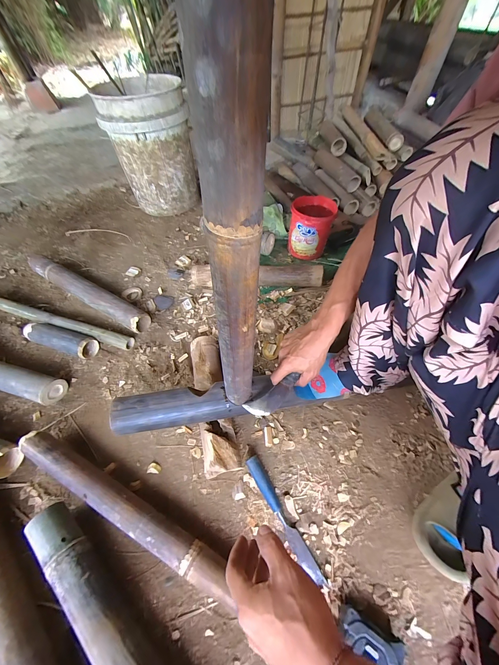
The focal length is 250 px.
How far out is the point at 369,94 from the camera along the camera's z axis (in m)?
1.89

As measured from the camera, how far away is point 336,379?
0.48 metres

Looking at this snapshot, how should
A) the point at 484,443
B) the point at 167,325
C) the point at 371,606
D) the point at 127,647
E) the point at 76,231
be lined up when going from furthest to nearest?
the point at 76,231 > the point at 167,325 > the point at 371,606 > the point at 127,647 > the point at 484,443

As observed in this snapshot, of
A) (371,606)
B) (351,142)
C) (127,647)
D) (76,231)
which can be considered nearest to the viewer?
(127,647)

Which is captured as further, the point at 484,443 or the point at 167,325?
the point at 167,325

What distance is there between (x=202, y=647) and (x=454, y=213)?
2.113 ft

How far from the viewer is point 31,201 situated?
105.3cm

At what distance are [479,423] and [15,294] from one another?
1.22 meters

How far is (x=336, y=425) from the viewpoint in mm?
553

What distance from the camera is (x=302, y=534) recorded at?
1.464ft

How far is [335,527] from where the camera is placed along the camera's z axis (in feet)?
1.48

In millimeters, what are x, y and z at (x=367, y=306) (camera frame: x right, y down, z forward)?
(154, -33, 322)

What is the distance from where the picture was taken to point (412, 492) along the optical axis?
480 mm

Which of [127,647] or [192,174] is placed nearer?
[127,647]

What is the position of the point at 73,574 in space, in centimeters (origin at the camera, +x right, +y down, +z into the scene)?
(-27.2, 37.4, 38.2)

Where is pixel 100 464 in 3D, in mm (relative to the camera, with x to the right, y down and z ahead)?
(-314, 278, 521)

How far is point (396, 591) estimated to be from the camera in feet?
1.32

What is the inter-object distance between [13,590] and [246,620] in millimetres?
453

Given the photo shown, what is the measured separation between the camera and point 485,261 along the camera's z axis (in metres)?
0.18

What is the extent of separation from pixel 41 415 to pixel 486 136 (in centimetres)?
86.0

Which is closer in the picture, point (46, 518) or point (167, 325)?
point (46, 518)

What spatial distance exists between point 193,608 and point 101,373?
1.705 ft

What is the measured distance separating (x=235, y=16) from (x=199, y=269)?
63.2 centimetres
